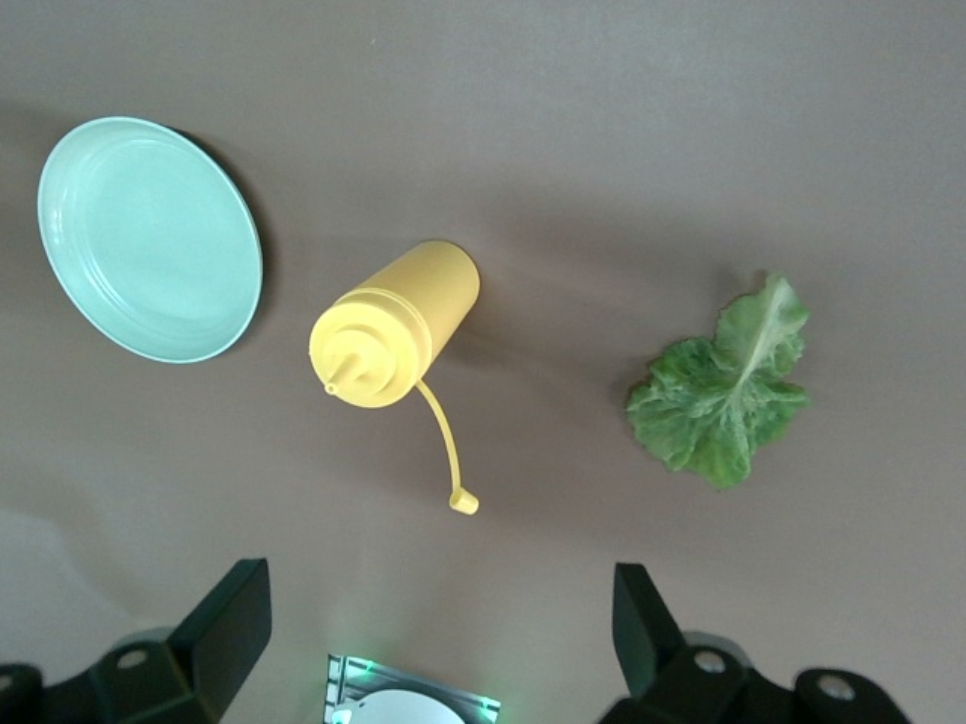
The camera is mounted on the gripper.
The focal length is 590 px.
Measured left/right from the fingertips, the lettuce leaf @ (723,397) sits 18.9 cm to the right.
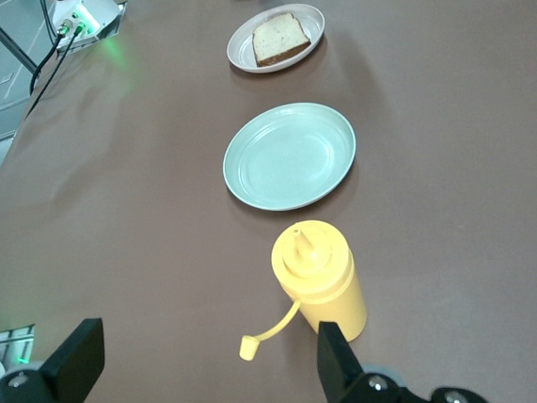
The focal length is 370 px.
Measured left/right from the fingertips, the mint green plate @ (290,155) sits 9.3 cm to the right.
